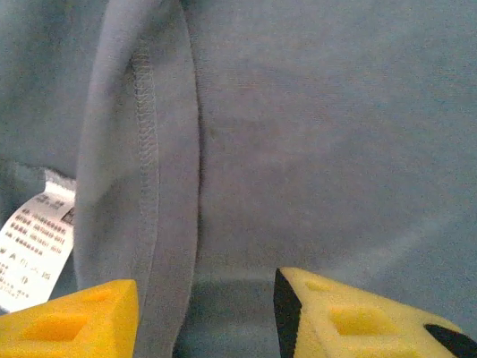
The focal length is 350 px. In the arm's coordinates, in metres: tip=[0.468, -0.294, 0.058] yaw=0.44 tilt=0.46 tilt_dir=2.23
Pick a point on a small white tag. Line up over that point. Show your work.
Small white tag: pixel (19, 272)
Where the gripper would land: (218, 247)
Error right in the picture ~ -0.075 m
Error up in the picture ~ -0.008 m
Picture right, in the arm's axes = (cos(yaw), sin(yaw)) = (cos(0.44), sin(0.44)) = (0.905, 0.426)
Picture up, in the arm's axes = (-sin(yaw), cos(yaw)) = (-0.426, 0.905)
Move = error right * picture right + error up * picture up = -0.075 * (0.905, 0.426) + (-0.008) * (-0.426, 0.905) = (-0.064, -0.039) m
Goal = tip + move = (0.468, -0.294) + (-0.064, -0.039) = (0.404, -0.333) m
Length of the move = sqrt((-0.064)**2 + (-0.039)**2) = 0.075 m
Lined up already (within 0.02 m)? 0.075 >= 0.02, so no
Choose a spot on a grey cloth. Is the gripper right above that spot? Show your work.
Grey cloth: pixel (285, 99)
Where the gripper would land: (218, 247)
Error right in the picture ~ 0.026 m
Error up in the picture ~ 0.054 m
Picture right, in the arm's axes = (cos(yaw), sin(yaw)) = (cos(0.44), sin(0.44)) = (0.905, 0.426)
Picture up, in the arm's axes = (-sin(yaw), cos(yaw)) = (-0.426, 0.905)
Move = error right * picture right + error up * picture up = 0.026 * (0.905, 0.426) + 0.054 * (-0.426, 0.905) = (0.001, 0.060) m
Goal = tip + move = (0.468, -0.294) + (0.001, 0.060) = (0.469, -0.234) m
Length of the move = sqrt(0.001**2 + 0.060**2) = 0.060 m
Lined up (within 0.02 m)? 0.060 >= 0.02, so no
